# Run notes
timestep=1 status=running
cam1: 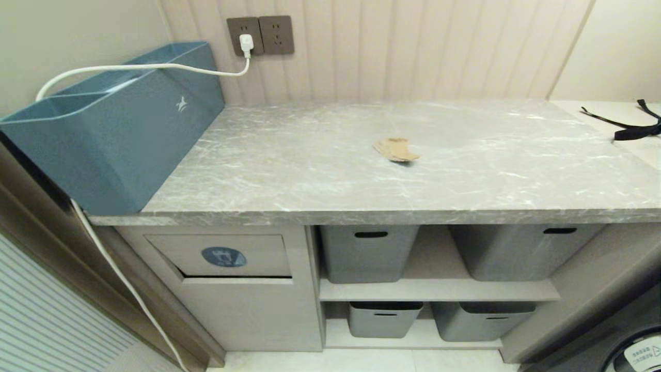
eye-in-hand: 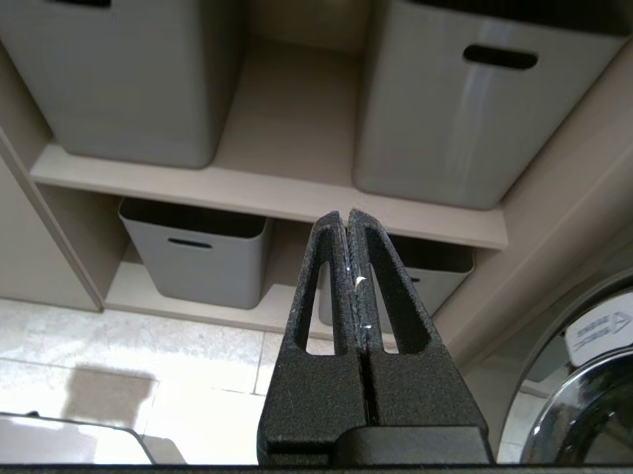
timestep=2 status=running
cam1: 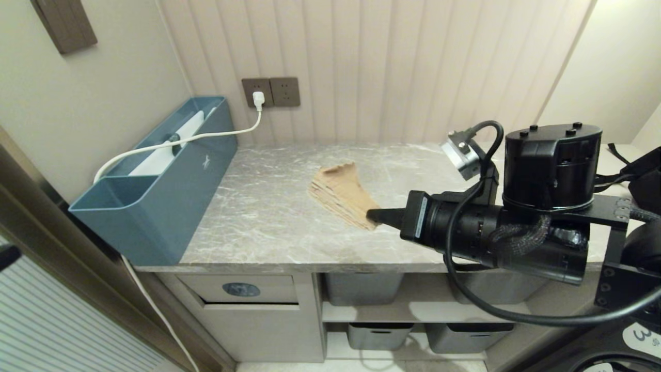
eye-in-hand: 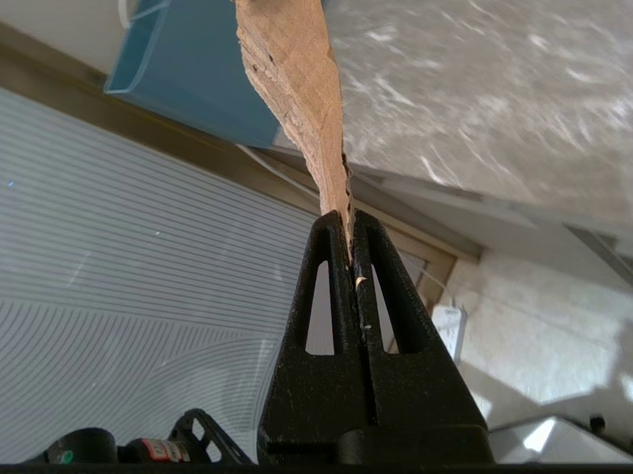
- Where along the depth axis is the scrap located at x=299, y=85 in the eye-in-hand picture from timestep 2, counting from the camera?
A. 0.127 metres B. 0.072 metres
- A. 0.127 metres
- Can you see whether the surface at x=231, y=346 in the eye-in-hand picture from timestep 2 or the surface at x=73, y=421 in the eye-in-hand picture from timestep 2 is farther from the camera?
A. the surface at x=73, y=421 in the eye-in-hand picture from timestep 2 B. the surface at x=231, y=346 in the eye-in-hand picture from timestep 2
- B. the surface at x=231, y=346 in the eye-in-hand picture from timestep 2
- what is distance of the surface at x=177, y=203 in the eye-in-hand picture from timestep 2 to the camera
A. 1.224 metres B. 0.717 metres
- B. 0.717 metres
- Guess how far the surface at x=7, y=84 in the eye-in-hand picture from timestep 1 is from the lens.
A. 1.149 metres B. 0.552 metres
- B. 0.552 metres
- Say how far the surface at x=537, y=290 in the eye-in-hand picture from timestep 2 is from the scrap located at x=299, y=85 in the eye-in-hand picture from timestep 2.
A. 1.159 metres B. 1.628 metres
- A. 1.159 metres
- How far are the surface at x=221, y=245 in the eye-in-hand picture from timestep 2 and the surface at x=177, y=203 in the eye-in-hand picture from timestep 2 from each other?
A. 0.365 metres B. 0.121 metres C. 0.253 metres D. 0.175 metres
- B. 0.121 metres
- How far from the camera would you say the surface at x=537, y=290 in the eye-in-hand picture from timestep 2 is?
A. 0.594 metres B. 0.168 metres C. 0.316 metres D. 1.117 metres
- D. 1.117 metres
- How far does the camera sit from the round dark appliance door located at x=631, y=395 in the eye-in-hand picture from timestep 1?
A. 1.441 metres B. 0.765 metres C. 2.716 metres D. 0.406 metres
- D. 0.406 metres
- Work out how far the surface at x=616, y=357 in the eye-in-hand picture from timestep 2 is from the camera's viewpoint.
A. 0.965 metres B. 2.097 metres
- A. 0.965 metres
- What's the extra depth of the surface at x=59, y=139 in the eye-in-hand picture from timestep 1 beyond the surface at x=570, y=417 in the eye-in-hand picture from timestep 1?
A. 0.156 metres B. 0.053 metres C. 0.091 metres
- A. 0.156 metres
